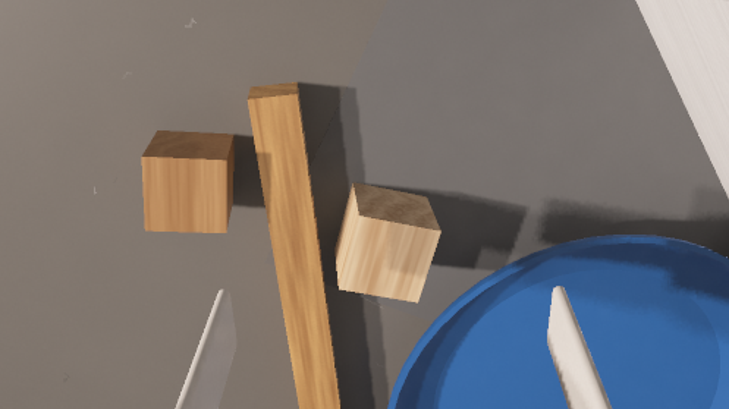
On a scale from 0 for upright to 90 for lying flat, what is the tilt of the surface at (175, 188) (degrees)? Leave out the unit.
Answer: 90
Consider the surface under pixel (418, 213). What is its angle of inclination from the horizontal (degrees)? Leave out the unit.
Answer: 90
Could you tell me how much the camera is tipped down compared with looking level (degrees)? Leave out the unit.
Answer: 65
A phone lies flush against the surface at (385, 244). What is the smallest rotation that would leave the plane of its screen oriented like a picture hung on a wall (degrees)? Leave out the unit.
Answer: 90
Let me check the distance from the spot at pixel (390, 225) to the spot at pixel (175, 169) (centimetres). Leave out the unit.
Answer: 7
